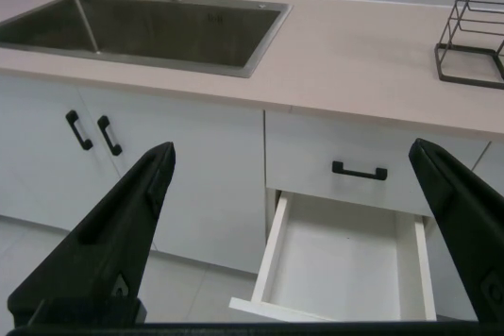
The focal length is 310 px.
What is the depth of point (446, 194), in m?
0.105
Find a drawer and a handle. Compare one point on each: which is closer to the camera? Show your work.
Drawer: at (344, 271), depth ≈ 74.2 cm
Handle: at (379, 176), depth ≈ 57.6 cm
Compare the depths: 57.6 < 74.2
Closer: handle
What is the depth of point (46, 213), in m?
1.001
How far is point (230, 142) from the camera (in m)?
0.611
